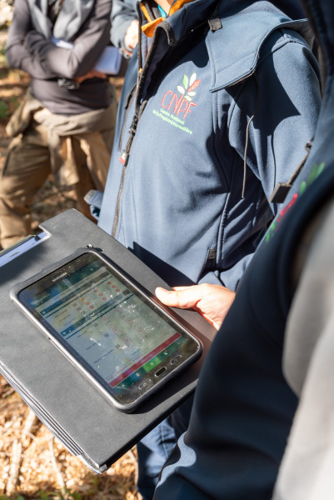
Prompt: Is the tablet at (107, 327) more than 90 mm in width?
Response: Yes

Prompt: Compute the norm of the vector from the zipper pull at (129, 141) to the tablet at (107, 327). (in millimetres) Roughly is fine. Digits only.
Response: 340

Prompt: What's the camera depth reading for the tablet at (107, 327)? (in millimetres) Roughly is fine. Digits only.
Response: 962

Prompt: What's your best estimate of how long the zipper pull at (129, 141) is? (in millimetres) Roughly is fine. Digits only.
Response: 85

Prompt: Say the depth of the zipper pull at (129, 141). (in millimetres) Roughly is fine. Digits only.
Response: 1169

